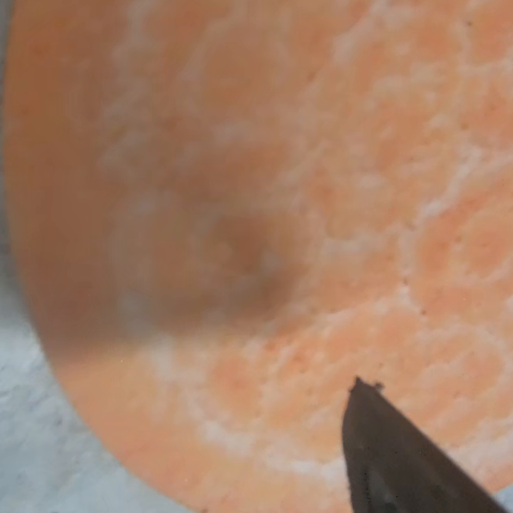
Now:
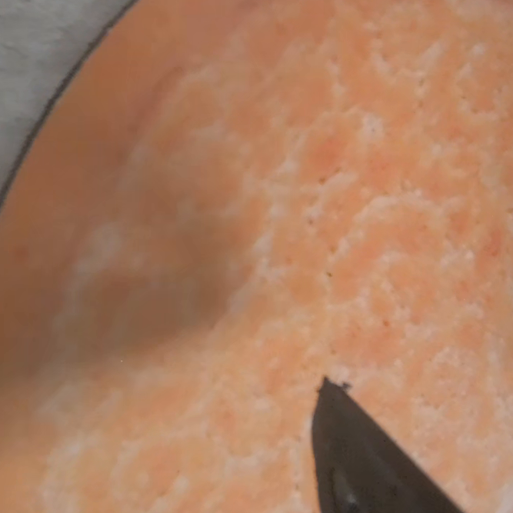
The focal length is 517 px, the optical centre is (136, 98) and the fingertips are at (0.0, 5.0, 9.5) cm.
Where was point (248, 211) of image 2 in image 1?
out of view
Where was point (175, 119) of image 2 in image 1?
out of view
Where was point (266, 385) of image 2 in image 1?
[375, 159]
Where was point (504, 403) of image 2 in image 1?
out of view
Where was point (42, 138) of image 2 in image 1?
out of view
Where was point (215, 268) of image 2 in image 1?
out of view
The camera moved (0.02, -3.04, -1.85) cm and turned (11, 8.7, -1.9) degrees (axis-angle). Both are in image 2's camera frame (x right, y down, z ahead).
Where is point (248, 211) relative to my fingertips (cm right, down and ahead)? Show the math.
Same point in image 1: out of view, so can't triangulate
Depth ~ 11.3 cm
Right of the camera ~ 2.4 cm
Down from the camera ~ 2.3 cm
Offset = (right, down, depth) - fingertips = (2.4, 2.3, 11.3) - (0.0, 5.0, 9.5) = (2.4, -2.7, 1.8) cm
If I closed now, would that point be between the fingertips? no
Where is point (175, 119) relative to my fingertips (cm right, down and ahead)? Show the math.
Same point in image 1: out of view, so can't triangulate
Depth ~ 10.3 cm
Right of the camera = (x - centre x) * depth / focal length = (175 - 136) * 10.3 / 517 = 0.8 cm
Down from the camera = (y - centre y) * depth / focal length = (119 - 98) * 10.3 / 517 = 0.4 cm
Offset = (right, down, depth) - fingertips = (0.8, 0.4, 10.3) - (0.0, 5.0, 9.5) = (0.8, -4.6, 0.8) cm
If I closed now, would that point be between the fingertips? no
